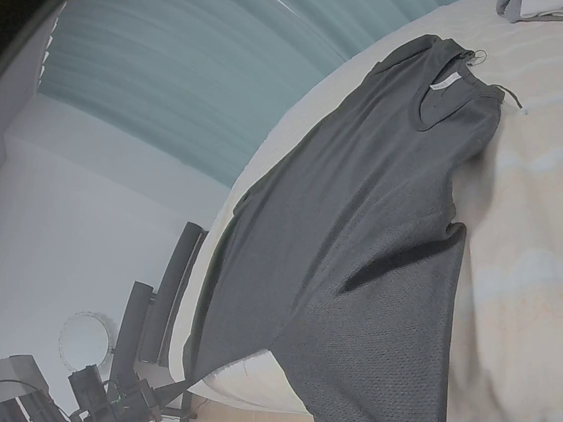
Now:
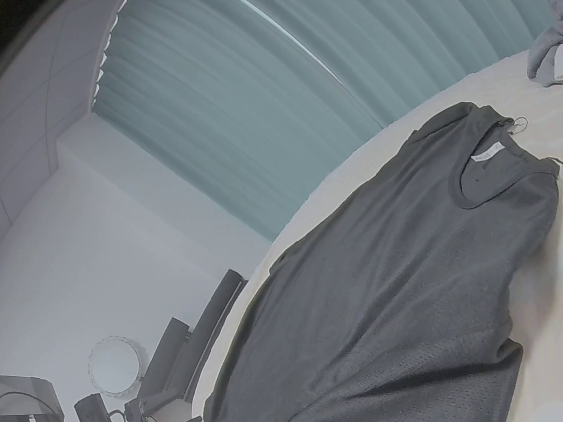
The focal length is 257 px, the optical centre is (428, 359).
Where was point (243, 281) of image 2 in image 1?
[203, 232]
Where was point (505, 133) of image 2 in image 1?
[464, 65]
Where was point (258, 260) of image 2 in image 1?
[218, 208]
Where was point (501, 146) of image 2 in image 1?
[458, 75]
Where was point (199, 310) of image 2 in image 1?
[162, 270]
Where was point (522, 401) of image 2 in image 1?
[461, 270]
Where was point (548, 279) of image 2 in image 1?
[486, 181]
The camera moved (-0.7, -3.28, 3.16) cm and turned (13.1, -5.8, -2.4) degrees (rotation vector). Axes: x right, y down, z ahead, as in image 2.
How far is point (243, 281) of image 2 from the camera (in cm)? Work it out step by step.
In image 1: (203, 232)
Lens distortion: too large to triangulate
Depth ≈ 196.3 cm
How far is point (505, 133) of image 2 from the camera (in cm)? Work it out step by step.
In image 1: (464, 65)
Lens distortion: too large to triangulate
Depth ≈ 20.2 cm
